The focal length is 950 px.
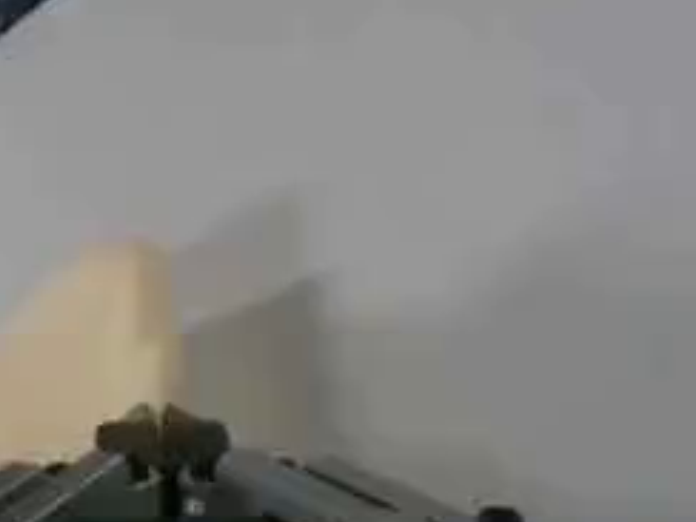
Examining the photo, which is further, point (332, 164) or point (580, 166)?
point (332, 164)

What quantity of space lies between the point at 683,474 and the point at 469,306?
62mm

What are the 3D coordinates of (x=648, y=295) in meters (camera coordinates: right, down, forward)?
(0.059, 0.007, 0.208)

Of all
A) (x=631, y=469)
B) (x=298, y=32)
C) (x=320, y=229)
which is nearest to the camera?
(x=631, y=469)

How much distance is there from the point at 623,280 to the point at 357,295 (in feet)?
0.214

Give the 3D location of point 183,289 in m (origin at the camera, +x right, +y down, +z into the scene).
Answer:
(-0.051, 0.009, 0.290)

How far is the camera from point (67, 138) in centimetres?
39.0

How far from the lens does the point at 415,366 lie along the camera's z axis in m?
0.228

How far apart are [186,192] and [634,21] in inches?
5.72

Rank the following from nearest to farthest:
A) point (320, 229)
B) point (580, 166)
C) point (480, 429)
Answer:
point (480, 429) → point (580, 166) → point (320, 229)

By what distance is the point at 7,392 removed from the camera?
0.298 meters

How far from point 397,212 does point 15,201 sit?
0.658ft

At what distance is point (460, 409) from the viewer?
21.5 cm

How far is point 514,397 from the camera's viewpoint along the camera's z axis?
211 mm

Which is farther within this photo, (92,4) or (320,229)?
(92,4)

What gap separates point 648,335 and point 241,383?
102mm

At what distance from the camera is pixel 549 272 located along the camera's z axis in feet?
0.734

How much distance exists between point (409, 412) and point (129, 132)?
193 mm

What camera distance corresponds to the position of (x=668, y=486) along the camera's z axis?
0.605ft

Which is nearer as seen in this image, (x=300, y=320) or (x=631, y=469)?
(x=631, y=469)

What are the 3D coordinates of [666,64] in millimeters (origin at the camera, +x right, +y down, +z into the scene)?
(72, -46, 240)

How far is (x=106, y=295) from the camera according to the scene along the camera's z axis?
0.296 meters

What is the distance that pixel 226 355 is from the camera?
0.265 metres
